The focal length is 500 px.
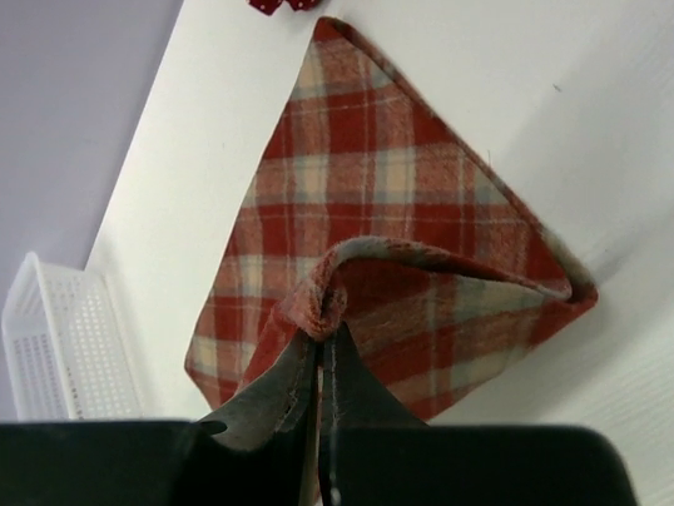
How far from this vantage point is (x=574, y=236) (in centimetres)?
29.4

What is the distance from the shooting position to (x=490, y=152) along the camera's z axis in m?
0.331

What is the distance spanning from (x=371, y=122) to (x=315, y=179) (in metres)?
0.073

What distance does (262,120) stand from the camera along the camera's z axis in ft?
1.640

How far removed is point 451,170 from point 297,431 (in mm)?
298

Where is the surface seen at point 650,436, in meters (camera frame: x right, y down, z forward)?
(0.173, 0.101, 0.265)

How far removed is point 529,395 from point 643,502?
0.268 ft

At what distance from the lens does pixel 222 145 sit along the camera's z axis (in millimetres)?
551

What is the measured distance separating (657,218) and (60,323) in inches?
28.85

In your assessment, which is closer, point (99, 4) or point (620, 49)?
point (620, 49)

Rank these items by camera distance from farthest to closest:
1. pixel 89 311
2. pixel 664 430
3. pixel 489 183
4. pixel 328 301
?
pixel 89 311 > pixel 489 183 > pixel 664 430 > pixel 328 301

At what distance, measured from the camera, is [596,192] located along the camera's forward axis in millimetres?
285

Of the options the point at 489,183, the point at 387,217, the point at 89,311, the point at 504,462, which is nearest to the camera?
the point at 504,462

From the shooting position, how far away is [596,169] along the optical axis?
0.936 ft

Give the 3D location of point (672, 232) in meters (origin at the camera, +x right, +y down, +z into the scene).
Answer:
(0.178, -0.011, 0.259)

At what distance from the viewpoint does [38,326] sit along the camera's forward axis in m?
0.887

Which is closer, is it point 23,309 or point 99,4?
point 99,4

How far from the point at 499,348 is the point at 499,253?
0.069 meters

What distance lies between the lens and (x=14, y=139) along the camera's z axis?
0.626m

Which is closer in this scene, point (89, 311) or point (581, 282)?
point (581, 282)

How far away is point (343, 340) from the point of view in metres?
0.127

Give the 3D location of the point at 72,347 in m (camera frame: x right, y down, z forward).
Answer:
(-0.378, 0.135, 0.701)

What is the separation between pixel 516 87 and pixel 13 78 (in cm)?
55.6
